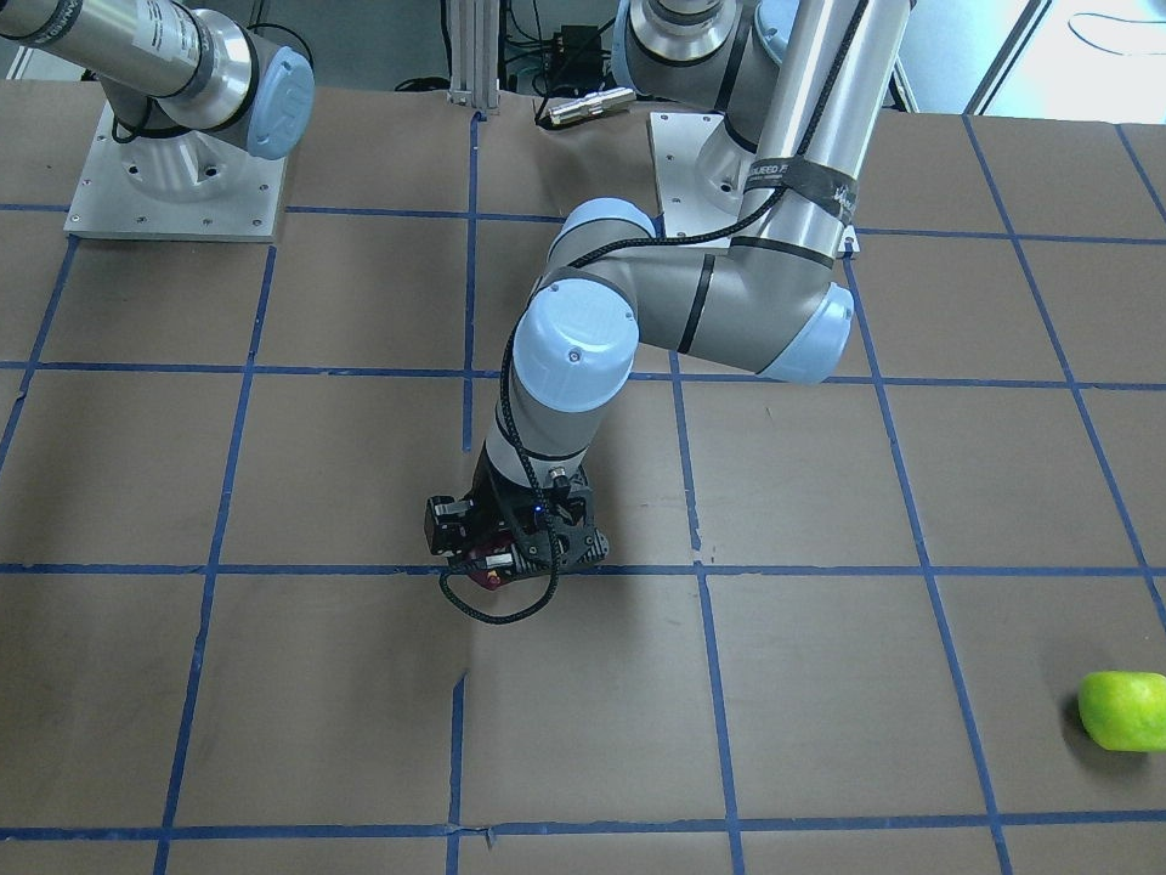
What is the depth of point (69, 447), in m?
0.900
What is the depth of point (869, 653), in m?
0.831
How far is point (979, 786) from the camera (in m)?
0.772
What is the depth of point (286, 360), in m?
0.969
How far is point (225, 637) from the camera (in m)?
0.805
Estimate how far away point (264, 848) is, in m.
0.717
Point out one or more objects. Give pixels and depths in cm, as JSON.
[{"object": "black power adapter box", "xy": [576, 56], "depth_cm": 224.2}, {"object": "aluminium frame post", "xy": [474, 68], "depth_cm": 114.5}]
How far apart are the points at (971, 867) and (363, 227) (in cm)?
94.1
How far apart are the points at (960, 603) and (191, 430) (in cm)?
82.5
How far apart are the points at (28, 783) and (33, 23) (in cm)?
62.3
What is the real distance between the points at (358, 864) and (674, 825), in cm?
27.4
